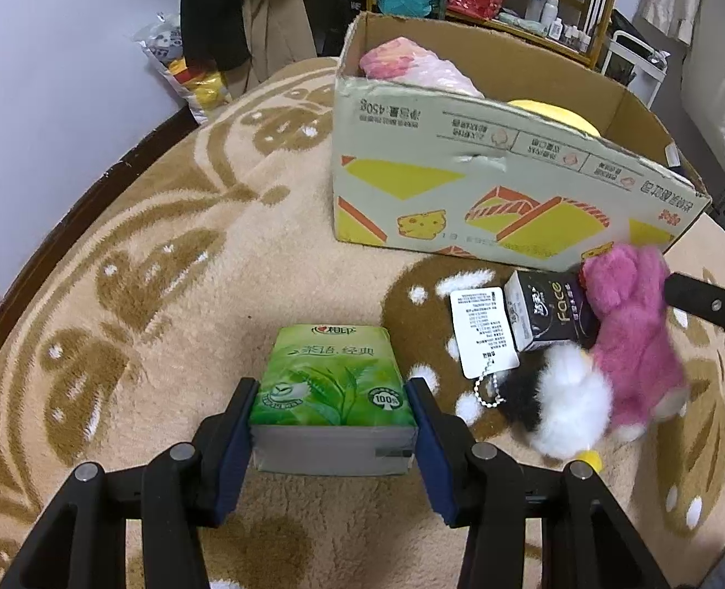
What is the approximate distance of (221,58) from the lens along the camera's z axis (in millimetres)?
727

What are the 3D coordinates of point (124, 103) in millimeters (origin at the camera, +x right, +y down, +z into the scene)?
(-704, -588, 721)

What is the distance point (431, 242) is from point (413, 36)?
16.1 centimetres

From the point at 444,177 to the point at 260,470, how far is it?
14.9cm

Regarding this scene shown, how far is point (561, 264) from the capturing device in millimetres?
205

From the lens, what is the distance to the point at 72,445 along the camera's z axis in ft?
0.457

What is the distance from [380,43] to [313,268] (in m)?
0.180

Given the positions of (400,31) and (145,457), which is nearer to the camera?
(145,457)

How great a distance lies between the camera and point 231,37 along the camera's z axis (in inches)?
27.01

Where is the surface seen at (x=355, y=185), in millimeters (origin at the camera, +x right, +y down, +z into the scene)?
(-3, -56, 169)

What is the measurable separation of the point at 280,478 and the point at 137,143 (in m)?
1.155

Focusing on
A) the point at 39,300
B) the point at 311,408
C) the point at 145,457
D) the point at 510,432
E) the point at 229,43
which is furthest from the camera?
the point at 229,43

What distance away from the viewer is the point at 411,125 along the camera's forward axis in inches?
5.19

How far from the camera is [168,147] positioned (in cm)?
97.3

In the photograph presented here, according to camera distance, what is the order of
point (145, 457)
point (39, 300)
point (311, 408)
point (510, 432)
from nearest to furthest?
point (311, 408) < point (145, 457) < point (510, 432) < point (39, 300)

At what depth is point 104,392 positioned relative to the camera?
16.2 cm

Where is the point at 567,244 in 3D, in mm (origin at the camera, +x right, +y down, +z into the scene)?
(130, -31, 186)

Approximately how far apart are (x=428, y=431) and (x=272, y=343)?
0.372 feet

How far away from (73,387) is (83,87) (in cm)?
93.4

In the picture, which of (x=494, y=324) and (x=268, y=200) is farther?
(x=268, y=200)

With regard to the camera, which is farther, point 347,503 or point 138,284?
point 138,284

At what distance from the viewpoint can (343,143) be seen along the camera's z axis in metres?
0.145

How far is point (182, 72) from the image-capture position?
2.378 feet
